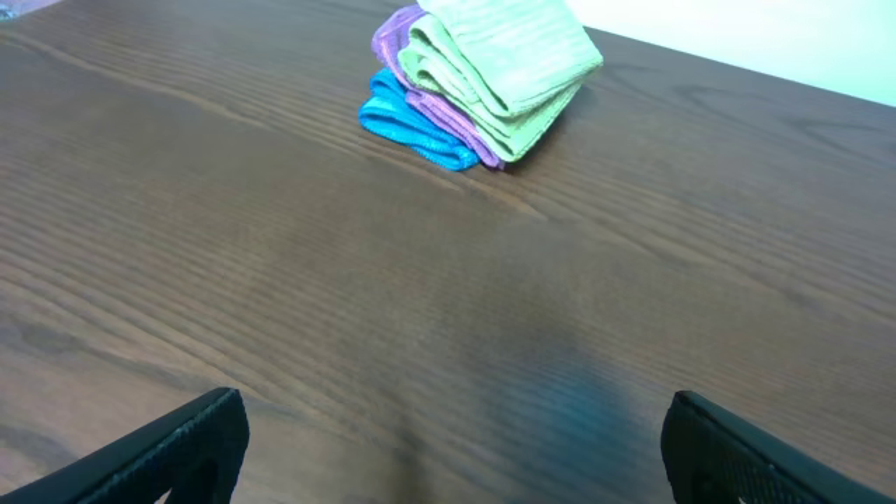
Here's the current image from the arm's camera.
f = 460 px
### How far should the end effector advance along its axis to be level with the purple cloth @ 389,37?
27.8 cm

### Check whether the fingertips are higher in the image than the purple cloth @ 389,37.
no

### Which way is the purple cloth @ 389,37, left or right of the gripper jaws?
left

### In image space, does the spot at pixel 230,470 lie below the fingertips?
yes

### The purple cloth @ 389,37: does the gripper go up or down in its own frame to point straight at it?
up

